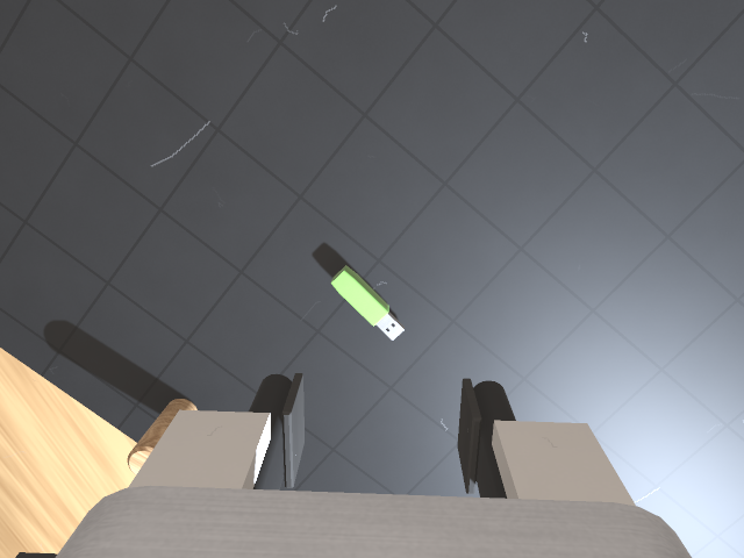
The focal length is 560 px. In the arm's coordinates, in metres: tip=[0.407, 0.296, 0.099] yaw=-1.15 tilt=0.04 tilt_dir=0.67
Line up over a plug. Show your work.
Plug: pixel (366, 301)
Going straight down, the gripper lands at: (388, 271)
Gap right in the image: about -0.009 m
Gap up in the image: about -0.011 m
Image right, in the arm's axes = (cos(yaw), sin(yaw)) = (cos(-1.15), sin(-1.15)) = (0.408, -0.913)
Image up, in the arm's axes = (-sin(yaw), cos(yaw)) = (0.913, 0.408)
Move = gap right * image right + gap up * image up = -0.009 * (0.408, -0.913) + (-0.011) * (0.913, 0.408) = (-0.014, 0.004) m
New position = tip + move = (0.407, 0.296) + (-0.014, 0.004) = (0.393, 0.300) m
Length of the move = sqrt((-0.014)^2 + 0.004^2) = 0.015 m
Lined up before moving (within 0.02 m)? 0.015 < 0.02, so yes
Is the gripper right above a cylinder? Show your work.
Cylinder: pixel (156, 433)
Going straight down, the gripper lands at: (388, 271)
Gap right in the image: about -0.105 m
Gap up in the image: about -0.071 m
Image right, in the arm's axes = (cos(yaw), sin(yaw)) = (cos(-1.15), sin(-1.15)) = (0.408, -0.913)
Image up, in the arm's axes = (-sin(yaw), cos(yaw)) = (0.913, 0.408)
Move = gap right * image right + gap up * image up = -0.105 * (0.408, -0.913) + (-0.071) * (0.913, 0.408) = (-0.108, 0.067) m
New position = tip + move = (0.407, 0.296) + (-0.108, 0.067) = (0.299, 0.363) m
Length of the move = sqrt((-0.108)^2 + 0.067^2) = 0.127 m
Lined up (within 0.02 m)? 0.127 >= 0.02, so no
